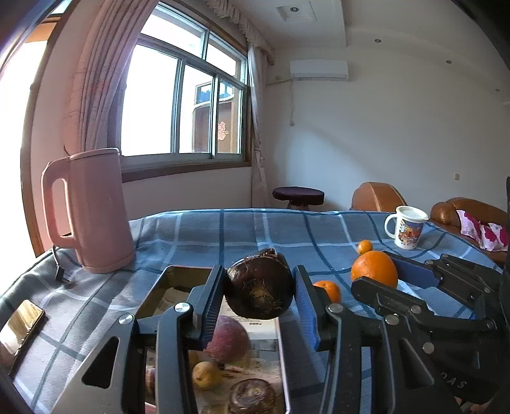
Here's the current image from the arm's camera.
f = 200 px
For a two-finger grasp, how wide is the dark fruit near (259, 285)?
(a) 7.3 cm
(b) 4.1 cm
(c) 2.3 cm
(b) 4.1 cm
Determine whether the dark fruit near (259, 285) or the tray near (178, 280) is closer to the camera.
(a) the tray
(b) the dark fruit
(b) the dark fruit
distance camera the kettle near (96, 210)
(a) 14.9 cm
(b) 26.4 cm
(b) 26.4 cm
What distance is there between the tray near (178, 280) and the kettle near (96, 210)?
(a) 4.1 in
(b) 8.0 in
(b) 8.0 in
